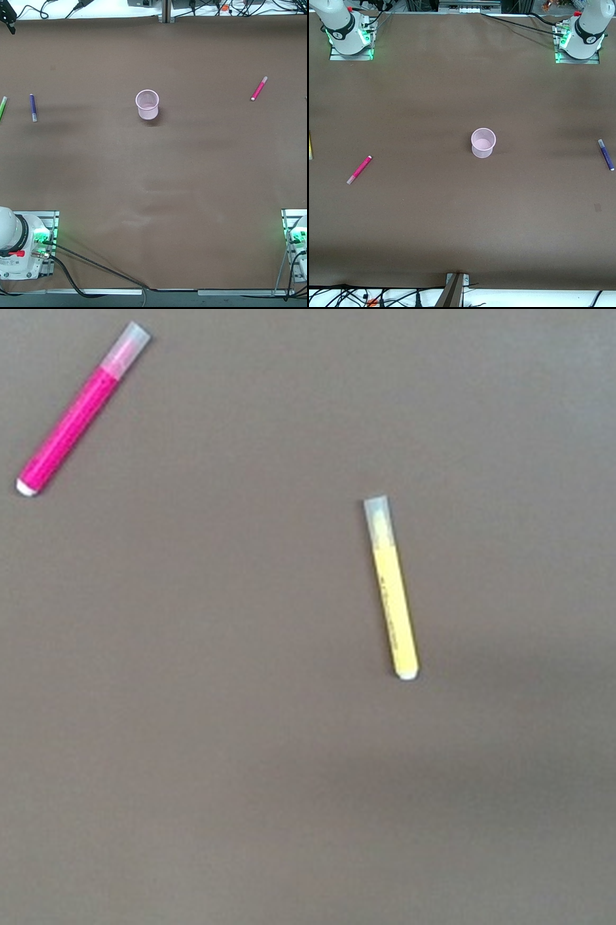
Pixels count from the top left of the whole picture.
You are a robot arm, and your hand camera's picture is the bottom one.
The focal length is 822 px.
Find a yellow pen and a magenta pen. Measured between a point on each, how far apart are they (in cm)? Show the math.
Yellow pen: pixel (390, 591), depth ≈ 57.6 cm
Magenta pen: pixel (81, 409), depth ≈ 53.9 cm
Gap in the image plane ≈ 24.1 cm
Depth gap = 57.6 − 53.9 = 3.7 cm
Straight-line distance = √(gap in the image plane² + depth gap²) = √(24.1² + 3.7²) = 24.4 cm
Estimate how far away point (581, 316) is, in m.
0.54
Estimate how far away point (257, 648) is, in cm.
59.6
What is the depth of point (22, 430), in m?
0.55
